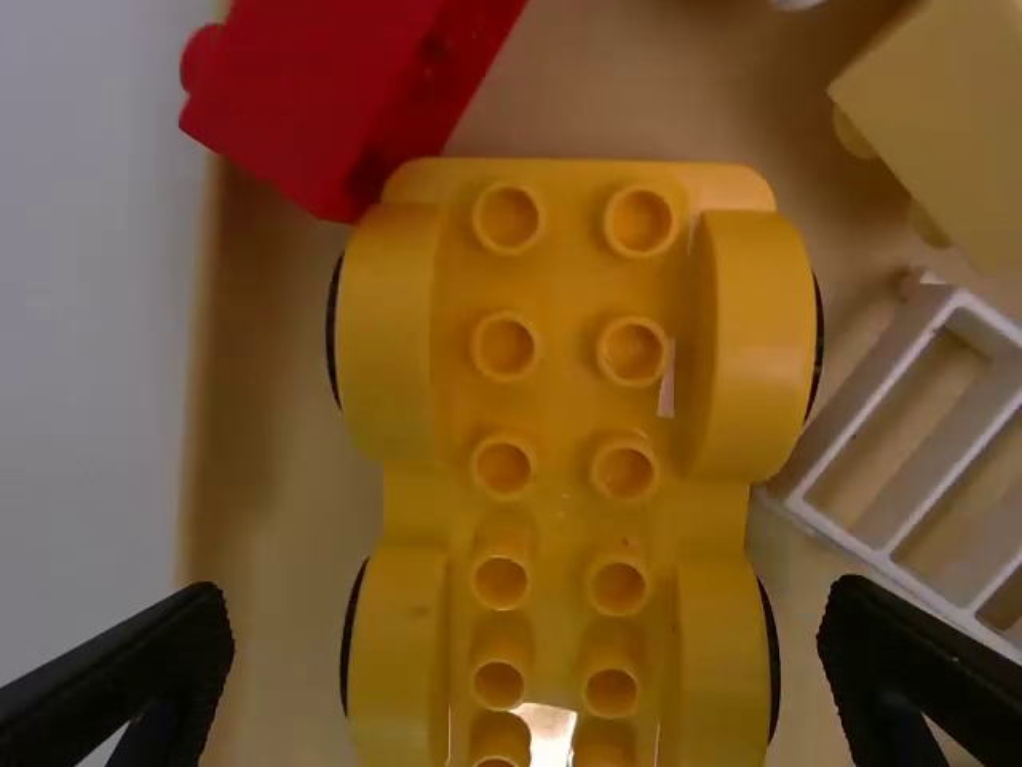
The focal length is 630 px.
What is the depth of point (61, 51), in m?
0.102
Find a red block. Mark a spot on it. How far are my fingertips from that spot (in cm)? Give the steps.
Where the fingertips would meet: at (528, 615), depth ≈ 9.5 cm
Red block: at (344, 96), depth ≈ 7.0 cm
Ahead = object depth - fingertip depth = 7.0 - 9.5 = -2.5 cm
Right of the fingertips ≈ -2.1 cm
Down from the fingertips ≈ -6.7 cm
Straight-line distance = sqrt(ahead^2 + right^2 + down^2) = sqrt((-2.5)^2 + (-2.1)^2 + (-6.7)^2) = 7.5 cm
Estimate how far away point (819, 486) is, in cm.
10.5
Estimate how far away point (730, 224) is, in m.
0.076
